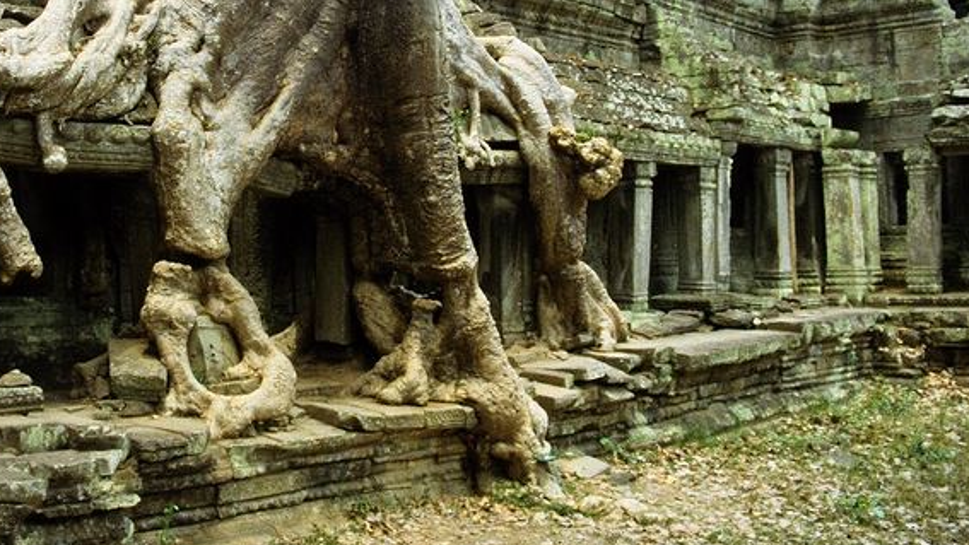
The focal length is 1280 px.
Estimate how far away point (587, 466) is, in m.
8.234
